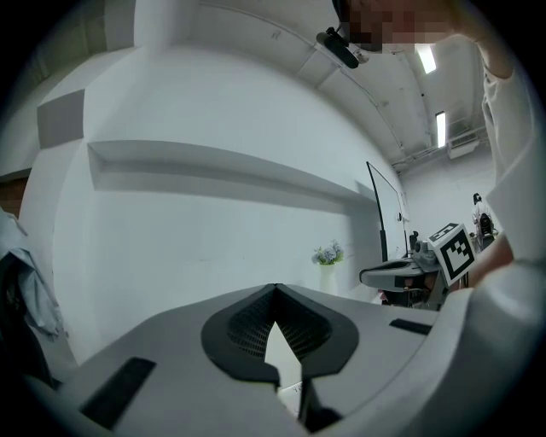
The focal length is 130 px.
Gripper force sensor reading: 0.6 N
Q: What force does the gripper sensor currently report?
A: The gripper force sensor reports a force of 0.6 N.
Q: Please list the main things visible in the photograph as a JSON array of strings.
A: ["gripper", "white wall", "flowers in a vase", "cube with fiducial markers", "ceiling lights", "light blue cloth", "person"]
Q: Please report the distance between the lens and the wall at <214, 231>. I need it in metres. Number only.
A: 0.549
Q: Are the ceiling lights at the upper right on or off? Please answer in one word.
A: On
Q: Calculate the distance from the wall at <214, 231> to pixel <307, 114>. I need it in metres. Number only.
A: 1.145
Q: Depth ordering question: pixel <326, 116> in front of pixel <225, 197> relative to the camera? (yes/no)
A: No
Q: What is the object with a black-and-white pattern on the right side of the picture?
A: It is a white cube bearing black-and-white square fiducial markers.
